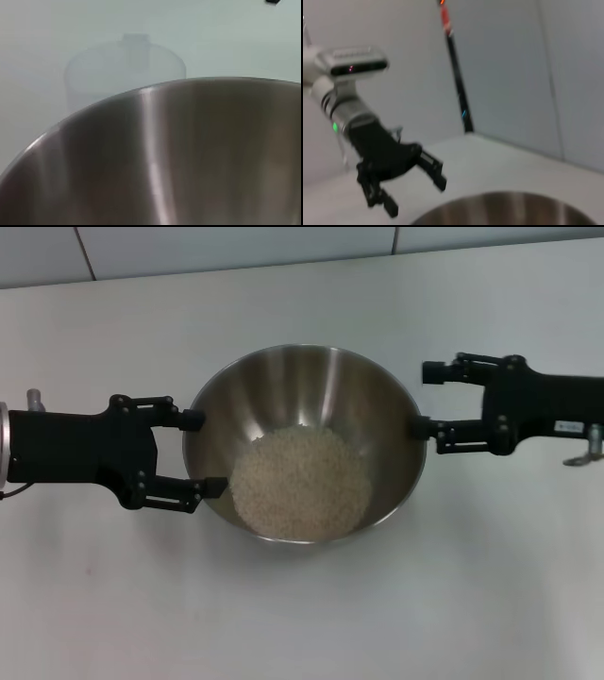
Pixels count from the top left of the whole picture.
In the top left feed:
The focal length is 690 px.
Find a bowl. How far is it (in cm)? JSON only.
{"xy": [264, 196], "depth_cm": 37.8}
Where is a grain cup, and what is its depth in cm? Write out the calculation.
Pixel: (126, 72)
Endpoints: (64, 83), (172, 50)
Size in the image = sqrt((172 - 64)^2 + (83 - 50)^2) = 113 px
True size ≈ 9.4 cm
Distance = focal length * true size / size in the image = 690 * 9.4 / 113 = 57.4 cm
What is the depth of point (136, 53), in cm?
56.8
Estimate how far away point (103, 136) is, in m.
0.356
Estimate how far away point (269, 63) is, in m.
0.557
